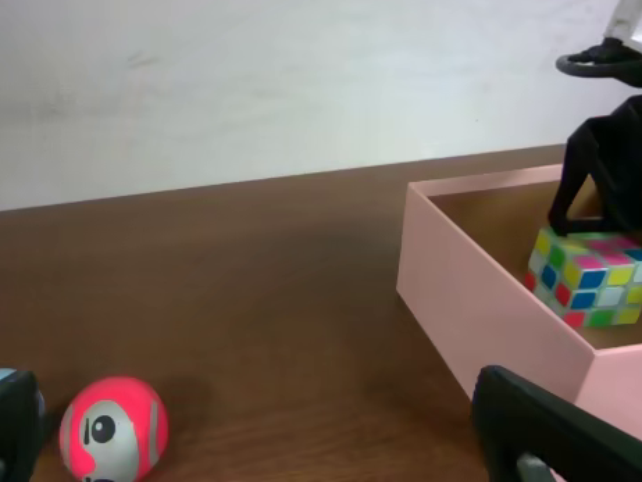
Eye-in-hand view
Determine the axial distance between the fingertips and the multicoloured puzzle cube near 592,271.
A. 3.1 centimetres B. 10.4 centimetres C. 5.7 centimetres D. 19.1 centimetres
D
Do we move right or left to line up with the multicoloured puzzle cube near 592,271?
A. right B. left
A
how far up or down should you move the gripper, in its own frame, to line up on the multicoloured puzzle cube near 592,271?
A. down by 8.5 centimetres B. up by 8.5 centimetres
A
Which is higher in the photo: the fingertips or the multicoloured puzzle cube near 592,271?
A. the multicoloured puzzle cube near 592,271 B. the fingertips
A
